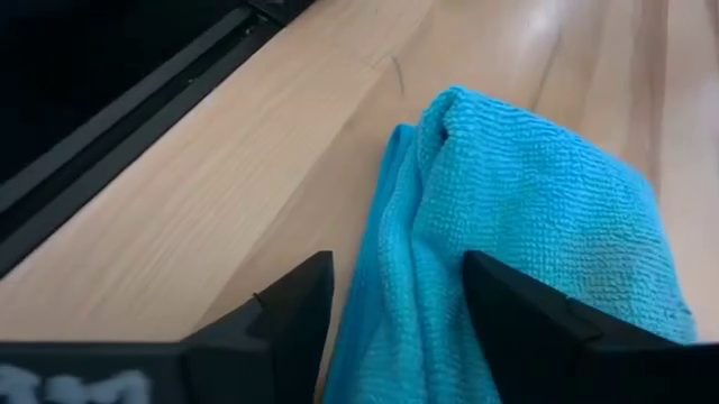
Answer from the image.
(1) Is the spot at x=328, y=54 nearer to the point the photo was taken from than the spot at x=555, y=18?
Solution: yes
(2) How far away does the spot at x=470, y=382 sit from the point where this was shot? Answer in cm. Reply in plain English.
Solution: The spot at x=470, y=382 sits about 9.6 centimeters away.
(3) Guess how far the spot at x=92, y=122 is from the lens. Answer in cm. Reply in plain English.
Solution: Roughly 9.7 centimeters from the viewpoint.
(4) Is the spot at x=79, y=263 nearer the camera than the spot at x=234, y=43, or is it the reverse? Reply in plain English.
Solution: The spot at x=79, y=263, I think.
